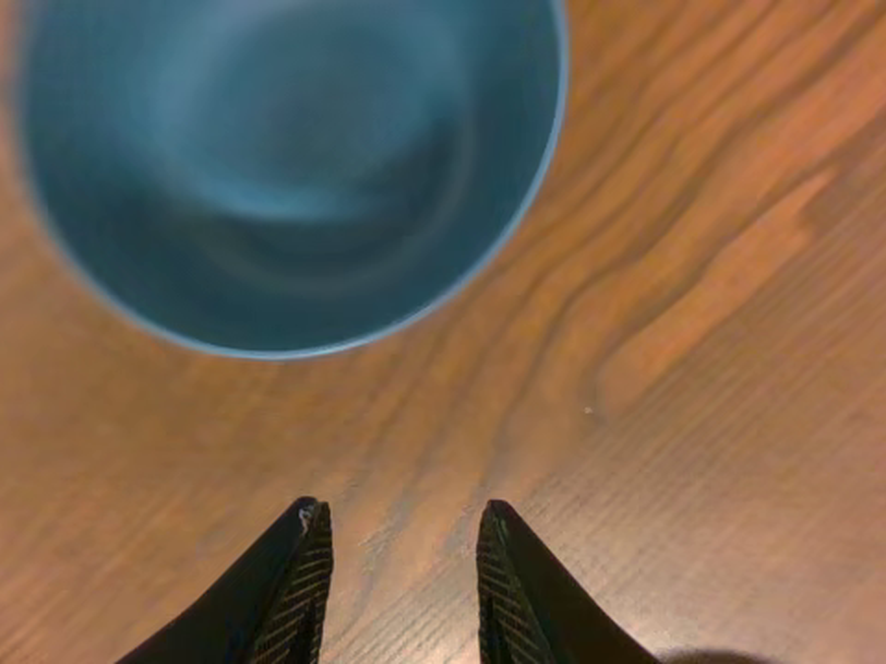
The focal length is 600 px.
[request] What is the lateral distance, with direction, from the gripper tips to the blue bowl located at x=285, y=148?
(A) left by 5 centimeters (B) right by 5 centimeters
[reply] A
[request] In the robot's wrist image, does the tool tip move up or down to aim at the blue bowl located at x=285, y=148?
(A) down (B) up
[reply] B
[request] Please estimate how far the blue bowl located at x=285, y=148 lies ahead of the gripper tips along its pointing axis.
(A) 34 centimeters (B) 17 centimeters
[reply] B
